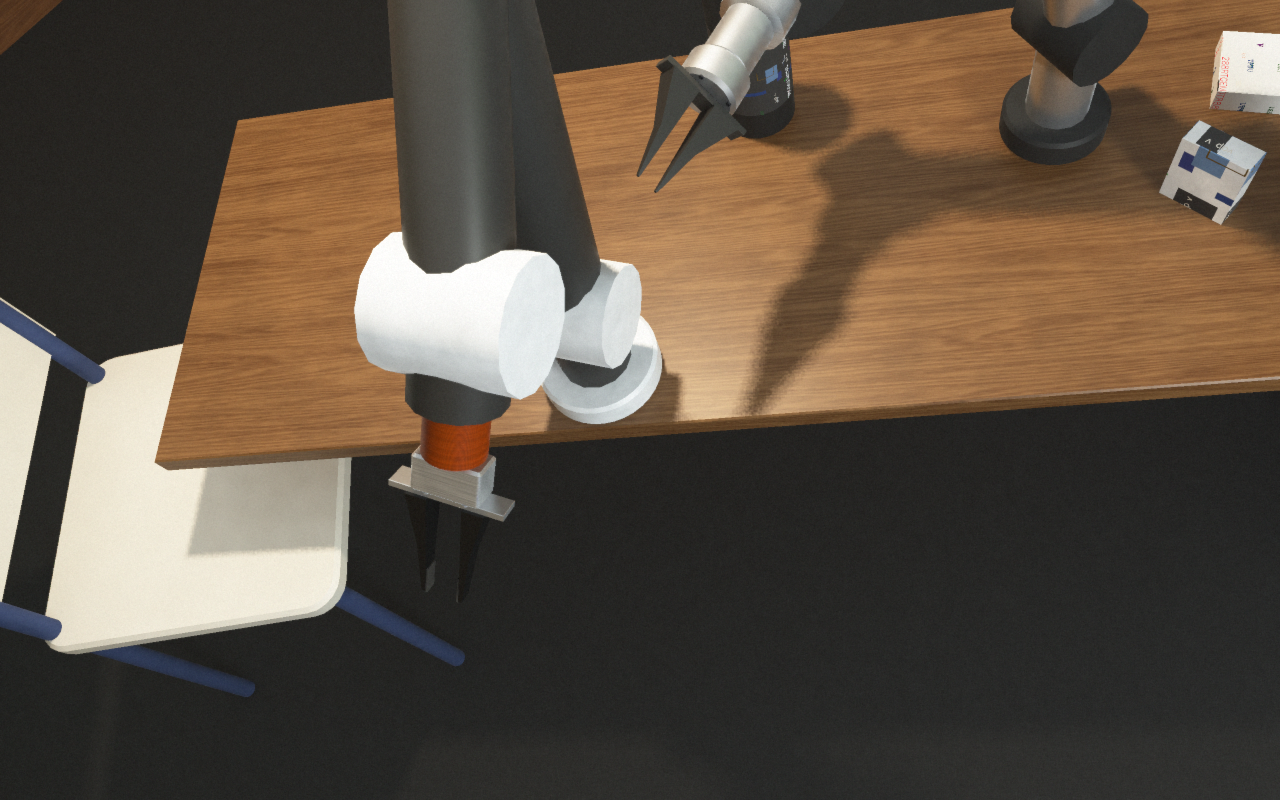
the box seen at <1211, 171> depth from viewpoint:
96.8 cm
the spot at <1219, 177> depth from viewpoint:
96.6 cm
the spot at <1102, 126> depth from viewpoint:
105.1 cm
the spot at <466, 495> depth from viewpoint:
75.4 cm
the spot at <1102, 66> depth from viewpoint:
96.3 cm
